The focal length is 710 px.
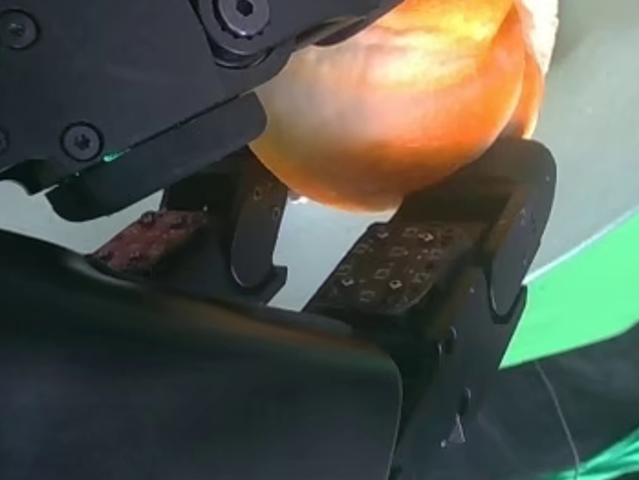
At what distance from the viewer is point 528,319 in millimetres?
601

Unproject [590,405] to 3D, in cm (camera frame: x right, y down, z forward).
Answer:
(40.7, 25.1, 105.0)

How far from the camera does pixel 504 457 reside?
3.213ft

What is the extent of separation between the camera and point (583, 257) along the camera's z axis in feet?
1.683

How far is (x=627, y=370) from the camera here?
1085mm

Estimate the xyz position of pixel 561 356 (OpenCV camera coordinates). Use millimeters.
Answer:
(373, 181, 1079)

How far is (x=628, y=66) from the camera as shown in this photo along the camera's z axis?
0.187 m

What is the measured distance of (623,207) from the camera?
0.637ft

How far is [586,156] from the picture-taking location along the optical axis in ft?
0.664

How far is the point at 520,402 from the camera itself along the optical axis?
1.025 metres

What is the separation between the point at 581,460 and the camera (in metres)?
1.011

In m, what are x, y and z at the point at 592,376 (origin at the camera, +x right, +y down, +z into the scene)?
(0.420, 0.212, 1.073)

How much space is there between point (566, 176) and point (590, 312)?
474mm
